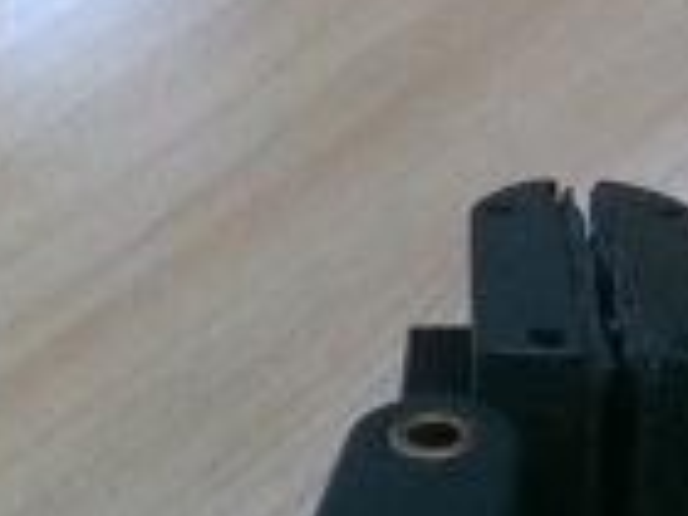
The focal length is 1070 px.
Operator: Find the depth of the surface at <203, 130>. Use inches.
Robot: 7.4
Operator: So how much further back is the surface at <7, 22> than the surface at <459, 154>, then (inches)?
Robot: 1.1
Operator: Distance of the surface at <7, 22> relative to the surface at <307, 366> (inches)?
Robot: 3.6
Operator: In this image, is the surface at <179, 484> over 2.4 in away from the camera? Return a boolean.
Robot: True
